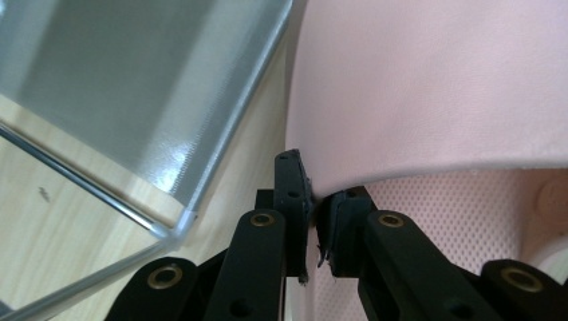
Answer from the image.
does the camera sit more than 16 cm from the spot at pixel (70, 147)
(yes/no)
=> Yes.
Find the depth of the spot at pixel (168, 190). Give it in centimeters. Number only.
=> 23.6
I'd like the distance from the camera to the spot at pixel (275, 260). Give it in centimeters. Number only.
=> 6.0
